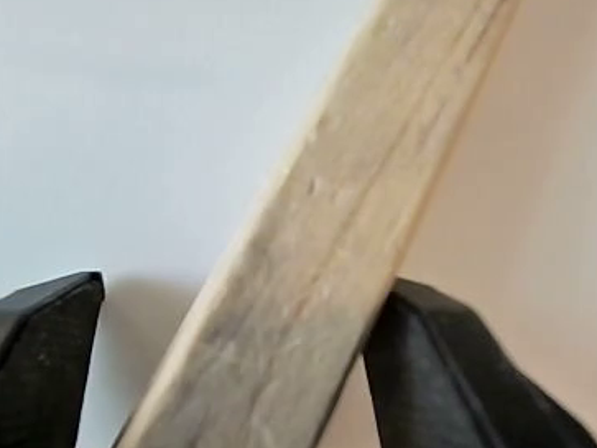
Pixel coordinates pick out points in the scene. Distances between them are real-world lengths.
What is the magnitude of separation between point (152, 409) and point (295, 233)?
35mm

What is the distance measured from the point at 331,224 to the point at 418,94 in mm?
32

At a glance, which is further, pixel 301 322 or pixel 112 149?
pixel 112 149

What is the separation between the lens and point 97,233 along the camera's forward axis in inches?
3.89

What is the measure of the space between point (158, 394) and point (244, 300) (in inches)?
0.72

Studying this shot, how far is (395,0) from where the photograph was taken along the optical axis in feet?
0.343

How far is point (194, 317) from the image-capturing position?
74mm

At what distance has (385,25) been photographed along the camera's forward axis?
0.102 metres

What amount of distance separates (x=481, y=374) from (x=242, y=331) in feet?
0.106

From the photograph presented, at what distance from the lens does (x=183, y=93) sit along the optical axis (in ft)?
0.368

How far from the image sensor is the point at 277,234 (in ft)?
0.265

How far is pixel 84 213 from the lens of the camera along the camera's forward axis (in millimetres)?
100

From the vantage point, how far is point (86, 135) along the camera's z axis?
0.344 feet

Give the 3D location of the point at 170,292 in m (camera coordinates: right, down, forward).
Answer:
(-0.026, 0.014, 0.098)

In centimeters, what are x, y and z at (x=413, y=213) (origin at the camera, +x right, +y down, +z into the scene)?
(1.9, -0.2, 8.8)

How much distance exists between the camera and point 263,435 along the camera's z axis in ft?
0.227

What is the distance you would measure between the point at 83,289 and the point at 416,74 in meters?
0.072

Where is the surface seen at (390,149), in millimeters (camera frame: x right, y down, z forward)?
(16, -13, 91)

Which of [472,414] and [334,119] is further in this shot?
[334,119]

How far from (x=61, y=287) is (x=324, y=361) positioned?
44 mm
